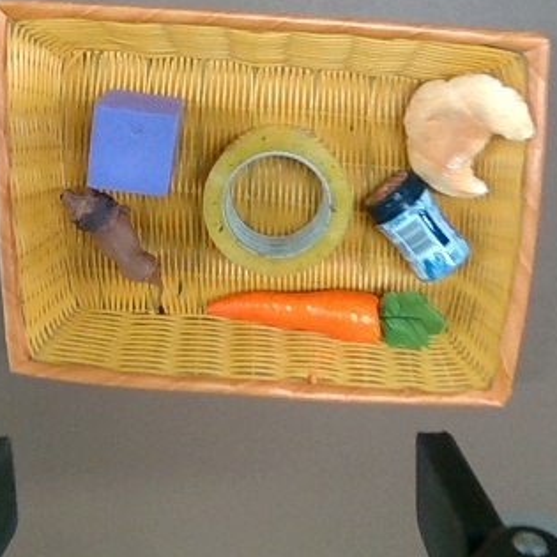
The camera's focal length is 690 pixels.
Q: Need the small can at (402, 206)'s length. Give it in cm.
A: Looks like 8 cm.
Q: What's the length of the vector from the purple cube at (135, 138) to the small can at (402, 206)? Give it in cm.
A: Somewhere around 20 cm.
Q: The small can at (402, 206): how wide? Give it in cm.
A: About 4 cm.
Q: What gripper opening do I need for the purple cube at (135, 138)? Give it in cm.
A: 6 cm or so.
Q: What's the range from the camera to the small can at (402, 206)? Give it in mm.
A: Somewhere near 518 mm.
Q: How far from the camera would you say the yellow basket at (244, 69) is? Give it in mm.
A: The camera is 532 mm from the yellow basket at (244, 69).
